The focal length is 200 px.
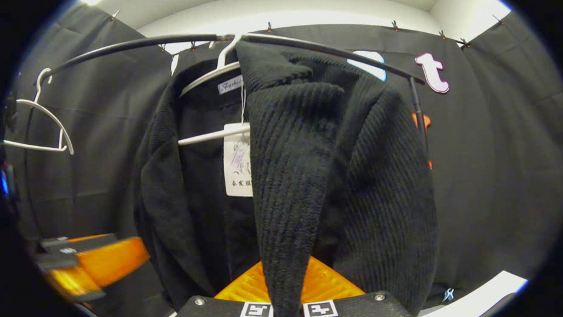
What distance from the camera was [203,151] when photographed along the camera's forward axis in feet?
0.801

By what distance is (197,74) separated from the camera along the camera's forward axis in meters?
0.246

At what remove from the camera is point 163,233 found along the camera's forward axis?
8.18 inches

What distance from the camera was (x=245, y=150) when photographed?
22.4 centimetres

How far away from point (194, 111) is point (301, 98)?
0.654 ft

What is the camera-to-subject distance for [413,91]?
33.0 centimetres

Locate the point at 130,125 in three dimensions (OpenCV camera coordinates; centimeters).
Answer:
(-80.5, -19.8, 79.4)

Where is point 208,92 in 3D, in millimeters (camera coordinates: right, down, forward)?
(-104, -107, 249)

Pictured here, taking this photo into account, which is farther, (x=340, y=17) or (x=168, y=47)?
(x=168, y=47)

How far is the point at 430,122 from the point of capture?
67.0 cm

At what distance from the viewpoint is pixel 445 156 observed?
64.3 cm

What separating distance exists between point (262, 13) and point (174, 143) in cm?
144.0

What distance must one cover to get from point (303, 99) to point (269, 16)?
1.431m

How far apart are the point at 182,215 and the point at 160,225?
38 mm

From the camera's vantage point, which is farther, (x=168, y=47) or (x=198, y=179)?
(x=168, y=47)

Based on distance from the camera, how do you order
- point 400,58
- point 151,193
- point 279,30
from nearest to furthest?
point 151,193
point 400,58
point 279,30

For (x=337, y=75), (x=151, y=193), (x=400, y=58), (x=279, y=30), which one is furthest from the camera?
(x=279, y=30)

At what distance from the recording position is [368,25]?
80.5cm

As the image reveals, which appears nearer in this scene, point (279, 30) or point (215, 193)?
point (215, 193)

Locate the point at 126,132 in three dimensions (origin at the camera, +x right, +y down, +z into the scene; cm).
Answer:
(-80.6, -15.0, 76.5)

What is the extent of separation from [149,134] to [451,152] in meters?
1.044

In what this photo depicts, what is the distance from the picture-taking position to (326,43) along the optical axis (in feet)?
2.827

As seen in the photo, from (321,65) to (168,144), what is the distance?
21.2 cm
